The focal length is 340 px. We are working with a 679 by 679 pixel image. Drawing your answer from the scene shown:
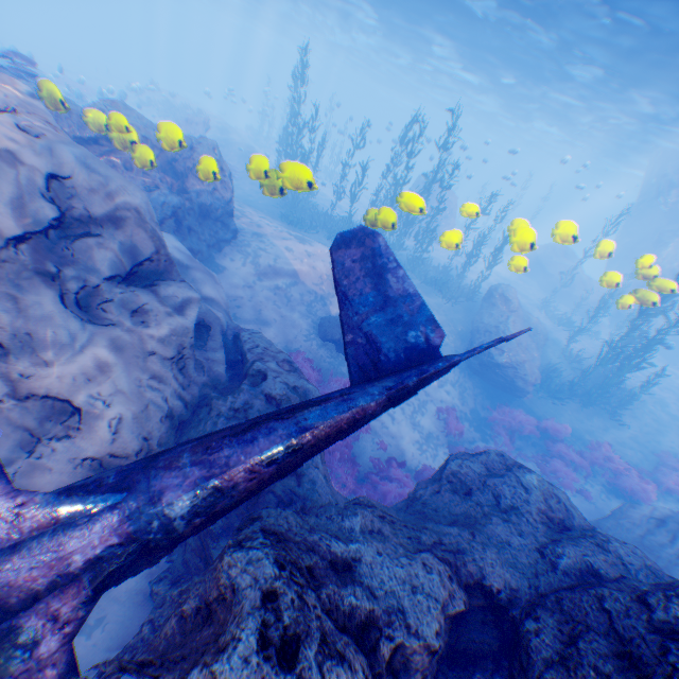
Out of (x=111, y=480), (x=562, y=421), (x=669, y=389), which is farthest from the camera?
(x=669, y=389)

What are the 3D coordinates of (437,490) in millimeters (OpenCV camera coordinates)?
(1672, 2576, 5785)

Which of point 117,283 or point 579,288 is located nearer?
point 117,283

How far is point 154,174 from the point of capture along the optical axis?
1041 cm

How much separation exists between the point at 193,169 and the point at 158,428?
30.6 feet

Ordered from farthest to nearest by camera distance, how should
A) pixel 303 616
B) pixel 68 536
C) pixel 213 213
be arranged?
pixel 213 213 → pixel 68 536 → pixel 303 616

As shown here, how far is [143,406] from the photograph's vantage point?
5.05 metres

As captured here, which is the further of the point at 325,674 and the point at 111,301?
the point at 111,301

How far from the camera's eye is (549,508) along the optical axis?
5.12 m

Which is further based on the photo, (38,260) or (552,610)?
(38,260)

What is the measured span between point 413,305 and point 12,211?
5589 mm

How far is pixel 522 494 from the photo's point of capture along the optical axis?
5246 millimetres

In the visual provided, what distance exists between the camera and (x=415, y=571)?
3482 mm

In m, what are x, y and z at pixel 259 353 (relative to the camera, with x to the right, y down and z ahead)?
(-1.57, 0.28, 6.67)

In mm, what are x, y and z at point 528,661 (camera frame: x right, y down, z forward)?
(1608, 2734, 2883)

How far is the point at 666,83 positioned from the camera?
1662cm

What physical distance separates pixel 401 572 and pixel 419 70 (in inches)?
1767

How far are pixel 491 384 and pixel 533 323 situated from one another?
17.5 feet

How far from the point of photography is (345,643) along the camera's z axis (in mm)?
2633

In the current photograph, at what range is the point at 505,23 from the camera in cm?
1777

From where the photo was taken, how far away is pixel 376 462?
33.6 ft

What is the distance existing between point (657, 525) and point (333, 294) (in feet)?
38.1

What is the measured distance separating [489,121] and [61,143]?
55240mm
